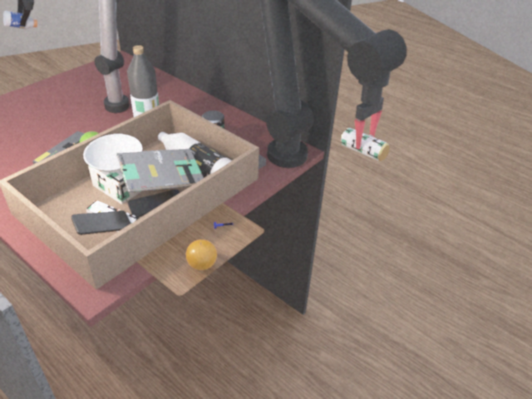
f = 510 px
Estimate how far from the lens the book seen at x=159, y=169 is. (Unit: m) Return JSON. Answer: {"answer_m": 1.43}
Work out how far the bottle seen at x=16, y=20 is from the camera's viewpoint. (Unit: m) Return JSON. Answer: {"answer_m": 1.88}
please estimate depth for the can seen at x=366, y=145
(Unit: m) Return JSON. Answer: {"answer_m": 1.39}
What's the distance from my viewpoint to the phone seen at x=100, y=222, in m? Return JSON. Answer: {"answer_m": 1.31}
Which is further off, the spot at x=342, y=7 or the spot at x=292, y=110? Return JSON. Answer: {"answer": "spot at x=292, y=110"}
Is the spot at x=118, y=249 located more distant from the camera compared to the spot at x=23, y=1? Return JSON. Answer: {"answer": false}
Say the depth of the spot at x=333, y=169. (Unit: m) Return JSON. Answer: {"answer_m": 3.15}
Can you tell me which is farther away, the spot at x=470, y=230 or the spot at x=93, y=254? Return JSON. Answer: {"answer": "spot at x=470, y=230"}
